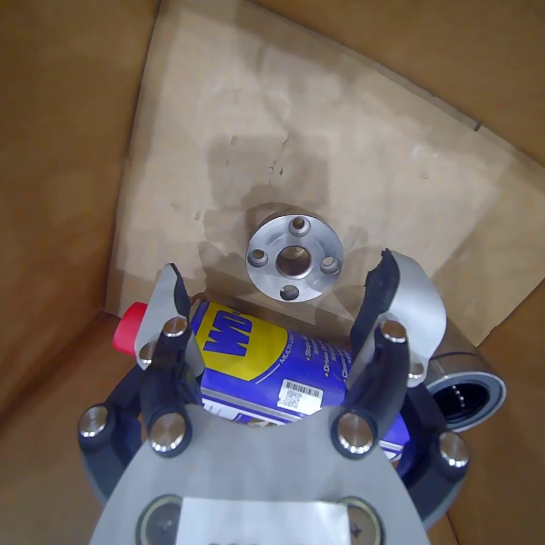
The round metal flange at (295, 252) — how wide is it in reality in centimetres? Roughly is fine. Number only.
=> 6
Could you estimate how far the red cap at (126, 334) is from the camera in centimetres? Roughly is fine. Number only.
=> 14
